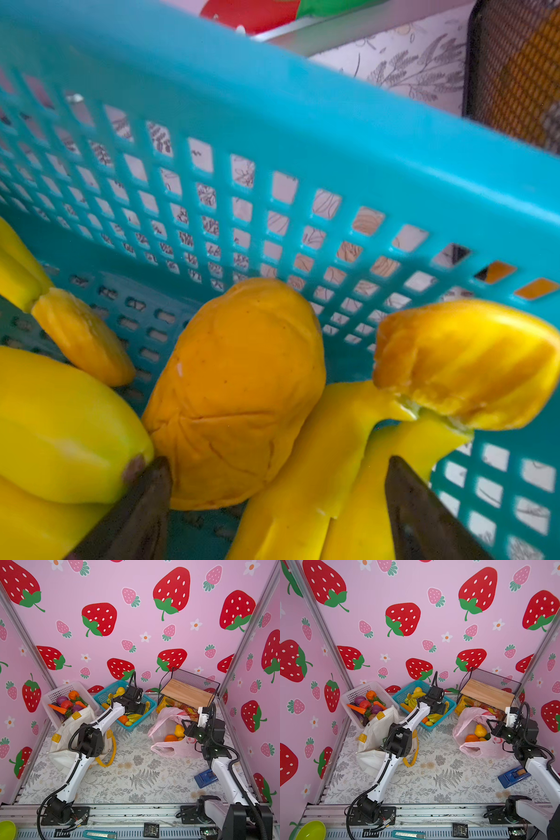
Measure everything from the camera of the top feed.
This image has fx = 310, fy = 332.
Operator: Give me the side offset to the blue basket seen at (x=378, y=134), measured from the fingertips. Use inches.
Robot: 0.8 inches to the right.
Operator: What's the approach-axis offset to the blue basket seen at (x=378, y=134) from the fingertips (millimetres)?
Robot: 5 millimetres.
